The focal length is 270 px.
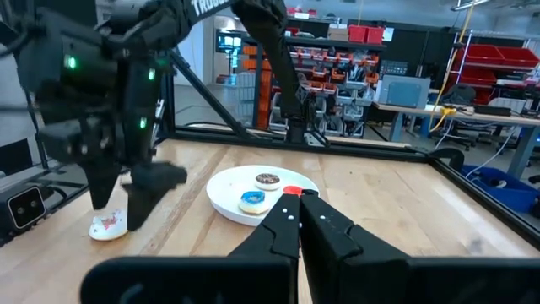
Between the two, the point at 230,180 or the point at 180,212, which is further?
the point at 230,180

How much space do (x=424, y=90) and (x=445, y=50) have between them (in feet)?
6.196

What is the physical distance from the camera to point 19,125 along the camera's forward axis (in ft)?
6.594

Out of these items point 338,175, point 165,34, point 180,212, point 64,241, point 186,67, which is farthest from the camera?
point 186,67

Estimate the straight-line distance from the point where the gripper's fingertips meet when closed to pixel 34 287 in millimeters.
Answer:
322

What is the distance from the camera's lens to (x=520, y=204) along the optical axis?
2.038 meters

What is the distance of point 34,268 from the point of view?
29.7 centimetres

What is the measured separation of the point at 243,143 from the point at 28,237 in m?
0.486

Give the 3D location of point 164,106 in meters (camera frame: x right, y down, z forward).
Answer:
(-0.284, -0.124, 0.726)

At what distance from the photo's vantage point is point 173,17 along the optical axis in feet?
1.038

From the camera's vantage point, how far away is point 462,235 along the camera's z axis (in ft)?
1.389

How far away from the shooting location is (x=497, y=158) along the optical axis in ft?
10.098

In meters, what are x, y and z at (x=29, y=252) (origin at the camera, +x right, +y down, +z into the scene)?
(-0.285, 0.116, 0.320)

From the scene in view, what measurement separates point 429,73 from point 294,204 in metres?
4.069

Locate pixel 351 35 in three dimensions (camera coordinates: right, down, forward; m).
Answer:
(0.627, -0.920, 2.115)

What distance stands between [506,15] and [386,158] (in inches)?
173.23

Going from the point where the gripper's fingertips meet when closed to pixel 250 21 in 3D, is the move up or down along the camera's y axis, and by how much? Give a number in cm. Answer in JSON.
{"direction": "up", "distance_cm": 26.2}

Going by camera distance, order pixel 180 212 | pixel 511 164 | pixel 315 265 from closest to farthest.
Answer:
pixel 315 265, pixel 180 212, pixel 511 164

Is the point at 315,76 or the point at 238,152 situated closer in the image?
the point at 238,152

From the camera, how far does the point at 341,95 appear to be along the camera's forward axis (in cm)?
229.6

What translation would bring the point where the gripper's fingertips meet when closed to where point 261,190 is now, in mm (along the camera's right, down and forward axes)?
(-28, 49, 392)

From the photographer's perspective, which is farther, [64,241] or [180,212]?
[180,212]

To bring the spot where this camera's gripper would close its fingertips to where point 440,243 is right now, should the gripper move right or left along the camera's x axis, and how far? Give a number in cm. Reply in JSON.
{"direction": "right", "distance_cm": 23.7}

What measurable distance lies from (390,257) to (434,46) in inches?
164.19

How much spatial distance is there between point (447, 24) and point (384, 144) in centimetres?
369.5

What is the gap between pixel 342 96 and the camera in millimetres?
2271

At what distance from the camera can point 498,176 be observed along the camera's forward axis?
2214 mm
